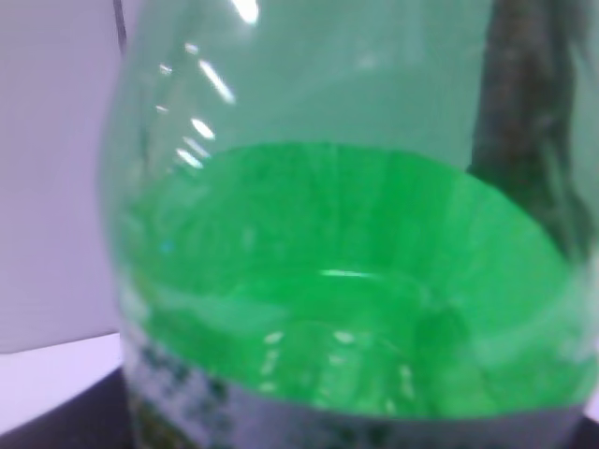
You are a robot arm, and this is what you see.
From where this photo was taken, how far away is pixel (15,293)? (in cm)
~28.8 centimeters

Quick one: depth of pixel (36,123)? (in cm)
~26.3 centimeters

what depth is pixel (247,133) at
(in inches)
~12.7 inches

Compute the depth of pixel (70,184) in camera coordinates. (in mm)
~284 millimeters

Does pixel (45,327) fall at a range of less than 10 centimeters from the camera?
no

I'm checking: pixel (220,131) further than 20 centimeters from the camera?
yes

